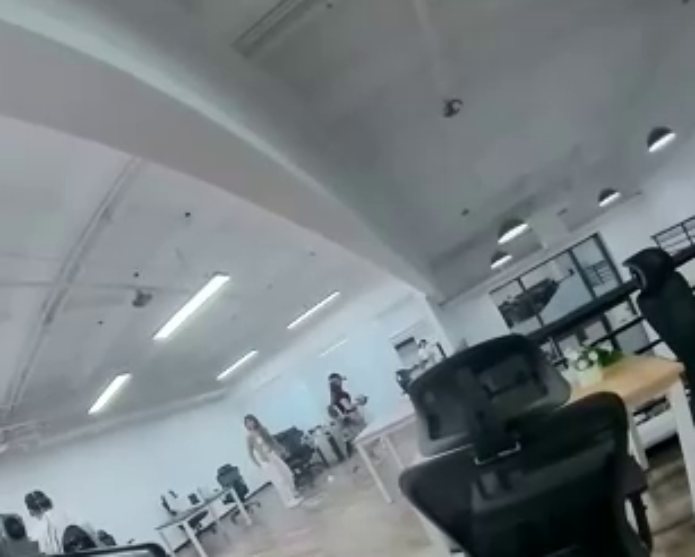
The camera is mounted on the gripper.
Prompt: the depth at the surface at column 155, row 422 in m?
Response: 5.66

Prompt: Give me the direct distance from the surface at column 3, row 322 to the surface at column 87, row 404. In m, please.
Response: 3.14

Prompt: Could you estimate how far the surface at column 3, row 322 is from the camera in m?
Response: 2.58

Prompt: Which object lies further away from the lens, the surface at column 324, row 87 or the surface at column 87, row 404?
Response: surface at column 87, row 404

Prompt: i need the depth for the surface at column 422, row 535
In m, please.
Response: 2.12

